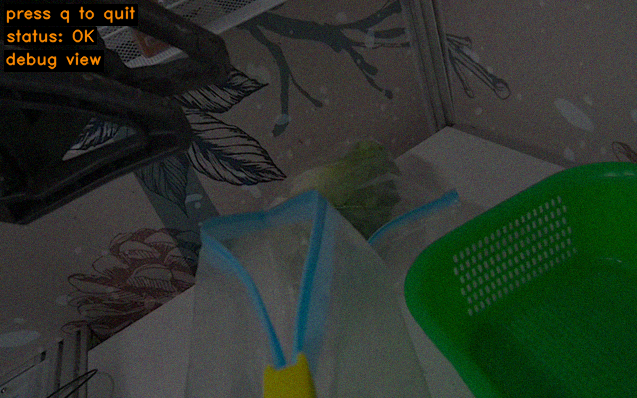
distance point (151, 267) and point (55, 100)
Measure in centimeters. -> 67.4
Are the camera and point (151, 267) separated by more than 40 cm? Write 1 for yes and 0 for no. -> 1
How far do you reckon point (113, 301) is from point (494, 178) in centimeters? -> 63.9
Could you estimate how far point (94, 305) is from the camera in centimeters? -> 74.7
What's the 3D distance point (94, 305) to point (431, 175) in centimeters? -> 59.2
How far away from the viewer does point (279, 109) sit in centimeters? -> 77.5
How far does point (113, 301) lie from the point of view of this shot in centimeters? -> 75.8
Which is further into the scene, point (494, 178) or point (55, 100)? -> point (494, 178)
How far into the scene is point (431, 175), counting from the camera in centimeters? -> 74.4
